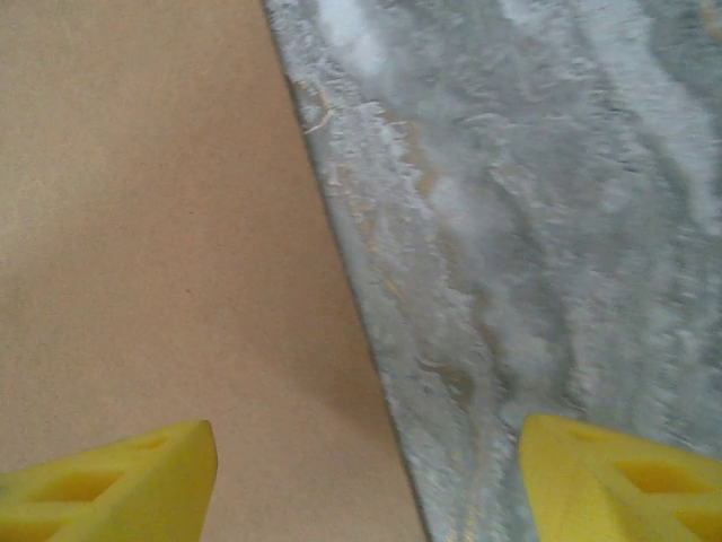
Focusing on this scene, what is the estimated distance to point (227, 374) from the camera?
13.0cm

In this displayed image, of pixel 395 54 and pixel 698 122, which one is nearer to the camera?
pixel 698 122

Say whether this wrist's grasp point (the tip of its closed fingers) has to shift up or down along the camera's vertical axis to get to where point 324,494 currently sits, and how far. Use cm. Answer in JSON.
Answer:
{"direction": "down", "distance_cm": 2.6}

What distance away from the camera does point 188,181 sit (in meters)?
0.134

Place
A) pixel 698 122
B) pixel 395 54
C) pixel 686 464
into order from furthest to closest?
pixel 395 54
pixel 698 122
pixel 686 464

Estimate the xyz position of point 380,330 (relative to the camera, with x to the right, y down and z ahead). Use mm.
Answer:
(5, 15, 115)

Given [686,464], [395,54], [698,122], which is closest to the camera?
[686,464]

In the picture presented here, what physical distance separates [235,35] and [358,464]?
0.127m

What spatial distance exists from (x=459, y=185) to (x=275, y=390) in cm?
7.5

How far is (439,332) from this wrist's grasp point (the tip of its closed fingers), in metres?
0.032

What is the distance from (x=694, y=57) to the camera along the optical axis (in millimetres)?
94

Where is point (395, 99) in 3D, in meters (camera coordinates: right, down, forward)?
(0.009, -0.045, 0.114)

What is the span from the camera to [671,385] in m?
0.095

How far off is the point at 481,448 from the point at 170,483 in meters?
0.070

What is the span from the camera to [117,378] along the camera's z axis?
0.468 feet

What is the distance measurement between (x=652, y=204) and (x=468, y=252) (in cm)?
4.1

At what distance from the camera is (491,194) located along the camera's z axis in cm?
10.7

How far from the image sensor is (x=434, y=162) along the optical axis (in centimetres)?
11.1

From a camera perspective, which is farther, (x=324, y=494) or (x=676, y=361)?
(x=324, y=494)

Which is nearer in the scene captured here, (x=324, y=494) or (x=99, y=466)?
(x=99, y=466)

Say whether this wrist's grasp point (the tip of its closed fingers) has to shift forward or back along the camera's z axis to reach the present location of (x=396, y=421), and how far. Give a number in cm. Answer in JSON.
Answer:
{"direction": "forward", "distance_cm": 2.1}

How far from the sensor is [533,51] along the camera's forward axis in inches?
4.09

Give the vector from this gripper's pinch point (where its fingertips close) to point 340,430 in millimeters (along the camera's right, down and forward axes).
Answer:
(-7, 8, 25)

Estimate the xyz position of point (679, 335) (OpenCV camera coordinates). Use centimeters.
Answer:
(6.9, 1.4, 9.4)

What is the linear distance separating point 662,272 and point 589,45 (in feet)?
0.177

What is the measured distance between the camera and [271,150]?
0.125m

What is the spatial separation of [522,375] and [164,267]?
0.356 feet
